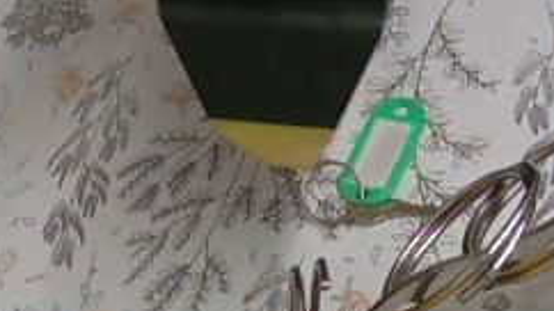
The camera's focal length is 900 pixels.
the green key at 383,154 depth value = 33 cm.
